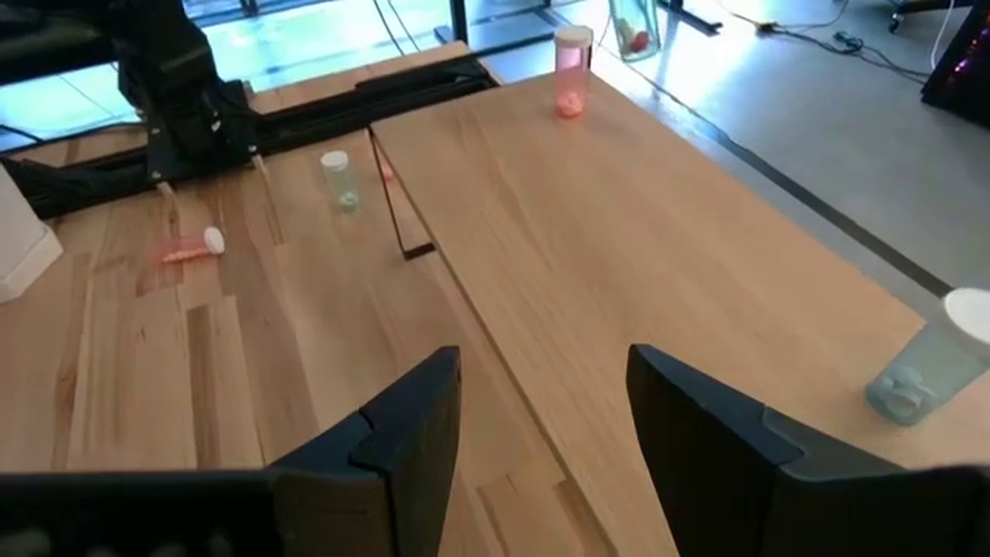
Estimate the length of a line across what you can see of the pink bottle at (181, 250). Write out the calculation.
Real size ≈ 7.4 cm
Endpoints: (157, 259), (223, 237)
Size in pixels = sqrt((223 - 157)^2 + (259 - 237)^2) = 70 px
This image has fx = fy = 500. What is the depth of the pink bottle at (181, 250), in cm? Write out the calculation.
Depth = focal length * real size / size in pixels = 500 * 7.4 / 70 = 52.9 cm
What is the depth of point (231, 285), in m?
0.481
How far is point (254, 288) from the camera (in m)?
0.479
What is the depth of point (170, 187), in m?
0.576
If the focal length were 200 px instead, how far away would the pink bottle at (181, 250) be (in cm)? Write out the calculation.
Depth = focal length * real size / size in pixels = 200 * 7.4 / 70 = 21.1 cm
